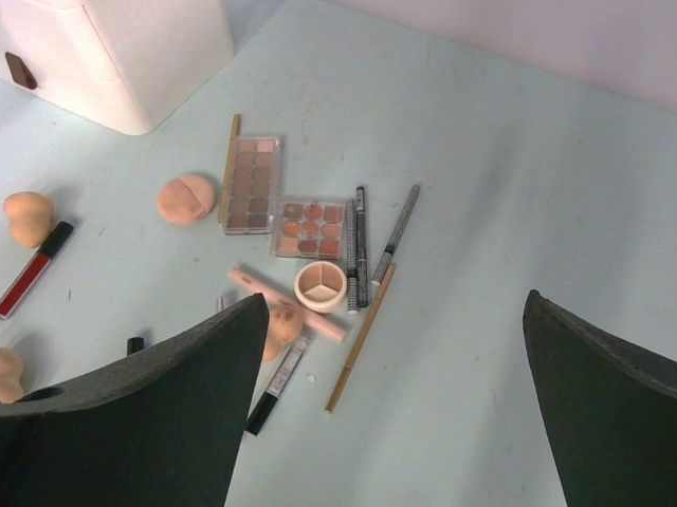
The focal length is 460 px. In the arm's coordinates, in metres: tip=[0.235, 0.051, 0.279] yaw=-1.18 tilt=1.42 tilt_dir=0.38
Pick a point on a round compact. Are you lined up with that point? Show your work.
Round compact: pixel (321, 287)
Going straight down, the gripper lands at: (372, 435)
Offset right in the image ~ -0.053 m
Offset up in the image ~ 0.130 m
Image right, in the arm's axes = (cos(yaw), sin(yaw)) = (cos(-1.18), sin(-1.18)) = (0.381, -0.925)
Image up, in the arm's axes = (-sin(yaw), cos(yaw)) = (0.925, 0.381)
Move = offset right * image right + offset up * image up = -0.053 * (0.381, -0.925) + 0.130 * (0.925, 0.381) = (0.100, 0.099) m
Target = tip + move = (0.235, 0.051) + (0.100, 0.099) = (0.335, 0.150) m
Distance to move = sqrt(0.100**2 + 0.099**2) = 0.141 m
Lined up (within 0.02 m)? 0.141 >= 0.02, so no
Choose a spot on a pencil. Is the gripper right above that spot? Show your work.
Pencil: pixel (389, 271)
Going straight down, the gripper lands at: (372, 435)
Offset right in the image ~ 0.013 m
Offset up in the image ~ 0.153 m
Image right, in the arm's axes = (cos(yaw), sin(yaw)) = (cos(-1.18), sin(-1.18)) = (0.381, -0.925)
Image up, in the arm's axes = (-sin(yaw), cos(yaw)) = (0.925, 0.381)
Move = offset right * image right + offset up * image up = 0.013 * (0.381, -0.925) + 0.153 * (0.925, 0.381) = (0.146, 0.046) m
Target = tip + move = (0.235, 0.051) + (0.146, 0.046) = (0.381, 0.097) m
Distance to move = sqrt(0.146**2 + 0.046**2) = 0.153 m
Lined up (within 0.02 m)? 0.153 >= 0.02, so no
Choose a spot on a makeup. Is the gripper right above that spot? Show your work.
Makeup: pixel (34, 268)
Going straight down, the gripper lands at: (372, 435)
Offset right in the image ~ -0.324 m
Offset up in the image ~ 0.143 m
Image right, in the arm's axes = (cos(yaw), sin(yaw)) = (cos(-1.18), sin(-1.18)) = (0.381, -0.925)
Image up, in the arm's axes = (-sin(yaw), cos(yaw)) = (0.925, 0.381)
Move = offset right * image right + offset up * image up = -0.324 * (0.381, -0.925) + 0.143 * (0.925, 0.381) = (0.009, 0.354) m
Target = tip + move = (0.235, 0.051) + (0.009, 0.354) = (0.244, 0.405) m
Distance to move = sqrt(0.009**2 + 0.354**2) = 0.354 m
Lined up (within 0.02 m)? 0.354 >= 0.02, so no
